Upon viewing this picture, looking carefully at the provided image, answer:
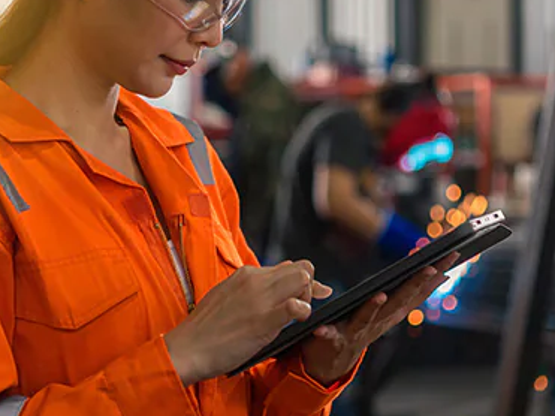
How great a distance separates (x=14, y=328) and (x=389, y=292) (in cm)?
37

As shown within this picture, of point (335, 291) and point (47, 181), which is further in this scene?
point (335, 291)

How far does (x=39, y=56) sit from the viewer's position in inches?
47.8

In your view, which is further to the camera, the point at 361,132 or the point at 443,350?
the point at 443,350

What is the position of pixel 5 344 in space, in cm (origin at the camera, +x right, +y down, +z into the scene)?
(-25, 12, 107)

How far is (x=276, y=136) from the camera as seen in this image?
5.55m

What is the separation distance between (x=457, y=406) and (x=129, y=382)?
15.7ft

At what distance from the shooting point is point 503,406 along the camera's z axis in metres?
2.91

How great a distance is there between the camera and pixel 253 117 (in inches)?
221

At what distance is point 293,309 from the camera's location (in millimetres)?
1082

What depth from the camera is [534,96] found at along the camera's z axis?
825 cm

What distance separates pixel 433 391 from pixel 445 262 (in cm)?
503

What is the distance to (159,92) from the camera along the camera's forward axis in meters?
1.17

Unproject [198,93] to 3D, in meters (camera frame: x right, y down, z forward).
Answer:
(-0.53, -0.77, 7.93)

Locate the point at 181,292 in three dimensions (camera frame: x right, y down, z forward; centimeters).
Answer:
(-10, 9, 121)

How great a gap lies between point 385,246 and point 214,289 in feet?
8.50

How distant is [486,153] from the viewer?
799cm

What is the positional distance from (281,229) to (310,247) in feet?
0.35

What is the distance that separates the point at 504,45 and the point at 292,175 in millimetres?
7149

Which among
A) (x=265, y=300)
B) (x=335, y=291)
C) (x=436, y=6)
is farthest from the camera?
(x=436, y=6)

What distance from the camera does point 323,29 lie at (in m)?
11.0

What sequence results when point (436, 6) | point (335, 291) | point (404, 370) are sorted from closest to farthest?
point (335, 291), point (404, 370), point (436, 6)

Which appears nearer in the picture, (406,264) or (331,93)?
(406,264)
